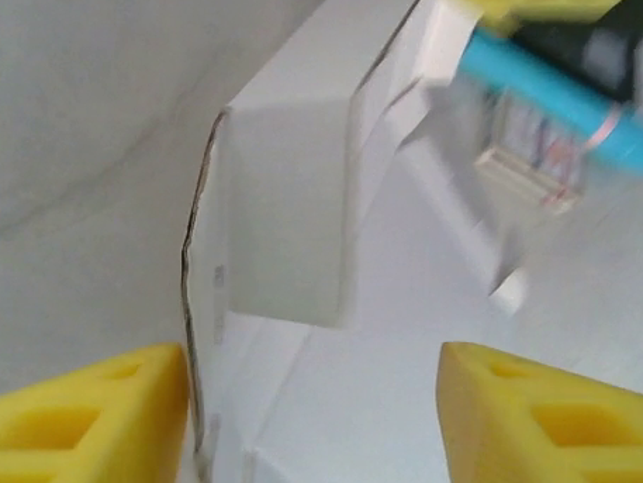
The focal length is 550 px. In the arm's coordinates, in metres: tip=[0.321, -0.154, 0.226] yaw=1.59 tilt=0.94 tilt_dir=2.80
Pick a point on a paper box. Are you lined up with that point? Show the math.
Paper box: pixel (289, 206)
Going straight down, the gripper lands at: (123, 389)
Gap right in the image ≈ -0.007 m, ignoring height (the point only appears right of the landing spot because of the viewpoint)
Gap up in the image ≈ 0.027 m
Image right, in the arm's axes = (cos(yaw), sin(yaw)) = (cos(1.59), sin(1.59)) = (-0.019, 1.000)
Image up, in the arm's axes = (-sin(yaw), cos(yaw)) = (-1.000, -0.019)
Move = gap right × image right + gap up × image up = -0.007 × (-0.019, 1.000) + 0.027 × (-1.000, -0.019) = (-0.027, -0.008) m
New position = tip + move = (0.321, -0.154) + (-0.027, -0.008) = (0.294, -0.162) m
Length of the move = √((-0.027)² + (-0.008)²) = 0.028 m
Lined up (within 0.02 m)? 0.028 ≥ 0.02, so no
